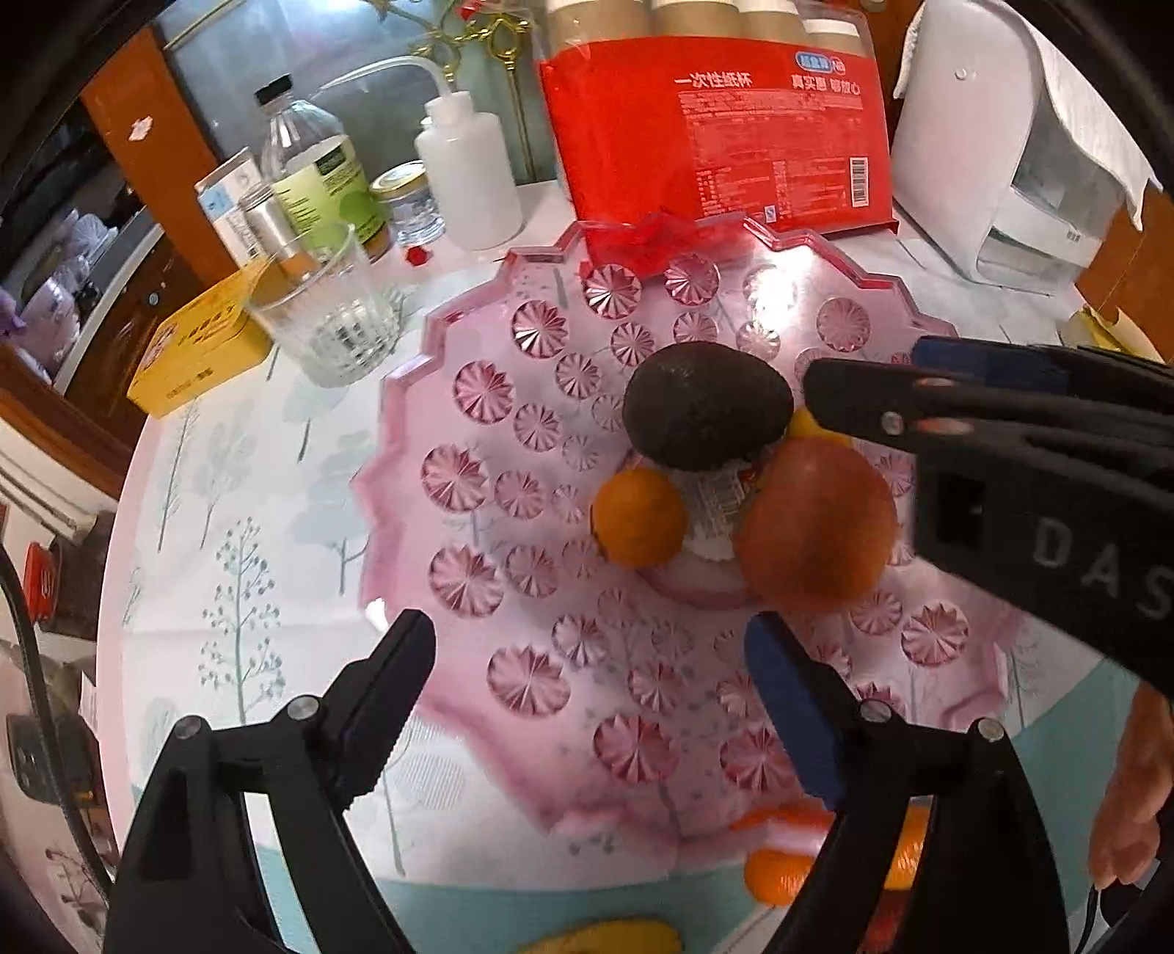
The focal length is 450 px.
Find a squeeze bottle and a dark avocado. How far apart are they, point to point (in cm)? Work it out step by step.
Squeeze bottle: pixel (469, 175), depth ≈ 24.9 cm
Dark avocado: pixel (704, 414), depth ≈ 17.3 cm
Gap in the image plane ≈ 23.0 cm
Depth gap = 24.9 − 17.3 = 7.6 cm
Straight-line distance = √(gap in the image plane² + depth gap²) = √(23.0² + 7.6²) = 24.2 cm
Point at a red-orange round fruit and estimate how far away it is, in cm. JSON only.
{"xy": [815, 531], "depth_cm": 13.4}
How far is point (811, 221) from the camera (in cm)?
24.1
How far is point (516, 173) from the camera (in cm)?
36.5
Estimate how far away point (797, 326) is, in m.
0.206
